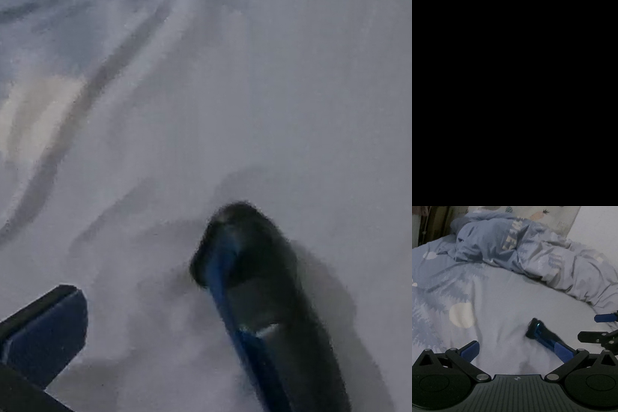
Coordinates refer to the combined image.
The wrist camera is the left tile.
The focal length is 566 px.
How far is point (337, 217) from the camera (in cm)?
33.8
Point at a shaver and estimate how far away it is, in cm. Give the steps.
Pixel: (274, 330)
Opposite edges: (237, 354), (314, 312)
Size in the image = sqrt((314 - 237)^2 + (354 - 312)^2) = 88 px
Physical size ≈ 4.2 cm
Depth = focal length * physical size / size in the image = 566 * 4.2 / 88 = 27.0 cm
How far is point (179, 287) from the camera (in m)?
0.30
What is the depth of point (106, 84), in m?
0.40
